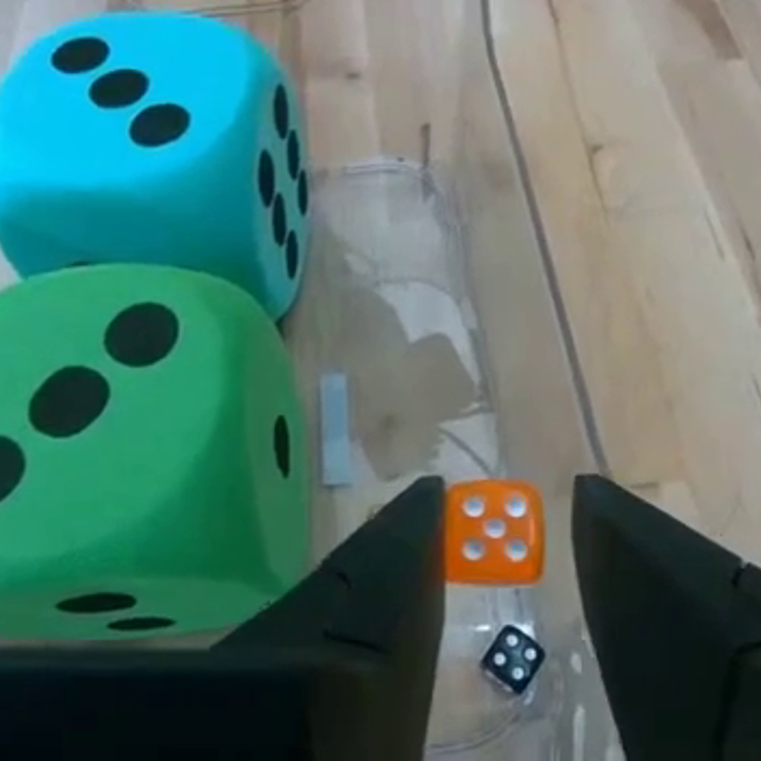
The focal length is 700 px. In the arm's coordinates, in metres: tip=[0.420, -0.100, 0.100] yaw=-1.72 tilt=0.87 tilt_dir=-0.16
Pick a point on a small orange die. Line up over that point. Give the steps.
Small orange die: at (494, 530)
Spot straight below the gripper: (514, 500)
Offset right in the image: about -0.003 m
Offset up in the image: about -0.006 m
Image right, in the arm's axes = (cos(yaw), sin(yaw)) = (cos(-1.72), sin(-1.72)) = (-0.149, -0.989)
Image up, in the arm's axes = (-sin(yaw), cos(yaw)) = (0.989, -0.149)
Move = offset right * image right + offset up * image up = -0.003 * (-0.149, -0.989) + (-0.006) * (0.989, -0.149) = (-0.005, 0.004) m
New position = tip + move = (0.420, -0.100) + (-0.005, 0.004) = (0.415, -0.096) m
Length of the move = sqrt((-0.005)^2 + 0.004^2) = 0.006 m
Already lined up (within 0.02 m)? 0.006 < 0.02, so yes
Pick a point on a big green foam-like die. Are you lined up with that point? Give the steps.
Big green foam-like die: at (76, 470)
Spot straight below the gripper: (514, 500)
Offset right in the image: about -0.087 m
Offset up in the image: about 0.018 m
Image right, in the arm's axes = (cos(yaw), sin(yaw)) = (cos(-1.72), sin(-1.72)) = (-0.149, -0.989)
Image up, in the arm's axes = (-sin(yaw), cos(yaw)) = (0.989, -0.149)
Move = offset right * image right + offset up * image up = -0.087 * (-0.149, -0.989) + 0.018 * (0.989, -0.149) = (0.031, 0.083) m
New position = tip + move = (0.420, -0.100) + (0.031, 0.083) = (0.451, -0.017) m
Length of the move = sqrt(0.031^2 + 0.083^2) = 0.089 m
Lined up (within 0.02 m)? 0.089 >= 0.02, so no
